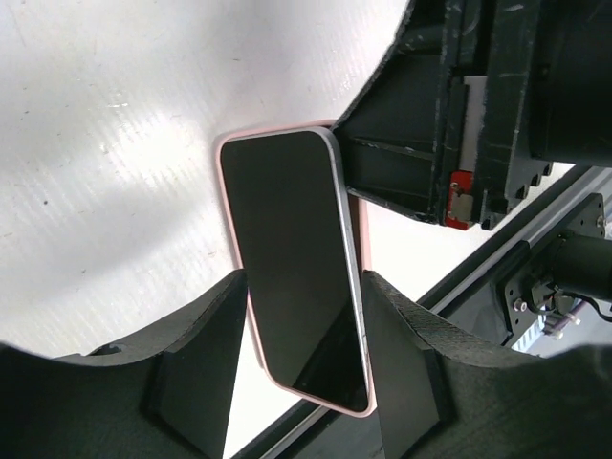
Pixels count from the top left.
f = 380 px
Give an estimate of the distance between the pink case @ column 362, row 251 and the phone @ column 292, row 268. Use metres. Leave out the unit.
0.039

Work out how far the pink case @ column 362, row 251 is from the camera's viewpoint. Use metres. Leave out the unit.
0.178

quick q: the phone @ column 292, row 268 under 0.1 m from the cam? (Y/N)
N

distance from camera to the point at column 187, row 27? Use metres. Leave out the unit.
0.188

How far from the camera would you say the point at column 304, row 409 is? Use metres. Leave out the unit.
0.281

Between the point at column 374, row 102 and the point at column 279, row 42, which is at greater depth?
point at column 279, row 42

